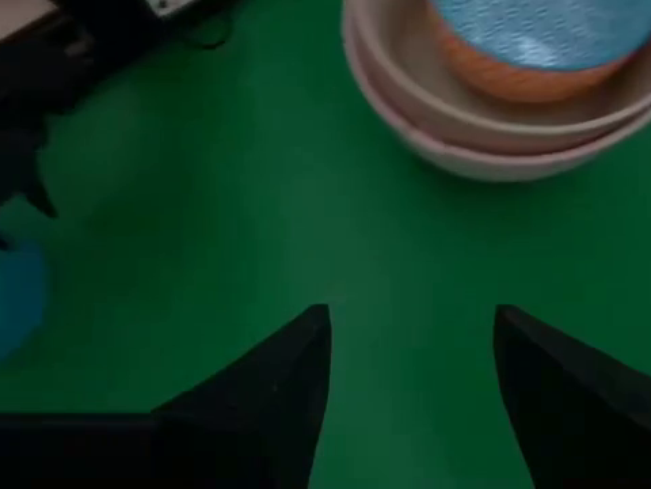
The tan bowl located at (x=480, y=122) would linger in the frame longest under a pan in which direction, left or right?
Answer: right
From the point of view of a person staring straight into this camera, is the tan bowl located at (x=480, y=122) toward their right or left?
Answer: left
